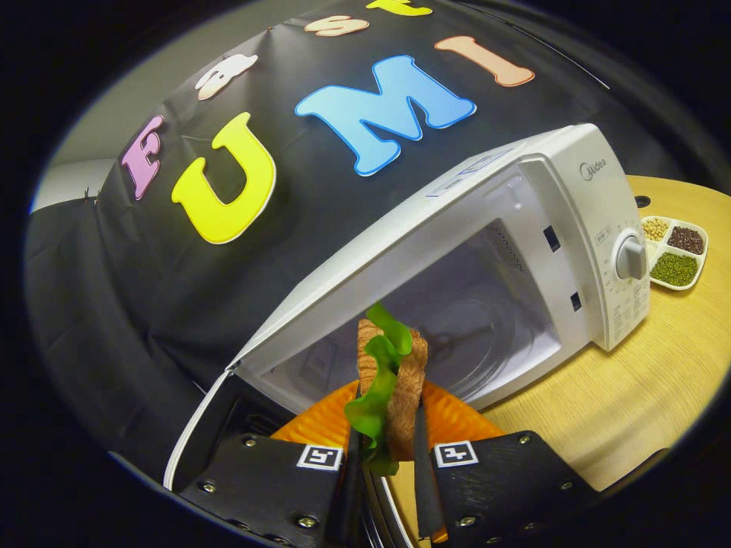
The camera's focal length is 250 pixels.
> What's the camera's distance to the spot at (550, 305)? Roughly is fine. Don't use digits.
one hundred sixty-five millimetres
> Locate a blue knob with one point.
not in the image
> From this vantage point, how far off is the spot at (421, 447)? Roughly is fine. Don't use digits.
sixty-six millimetres
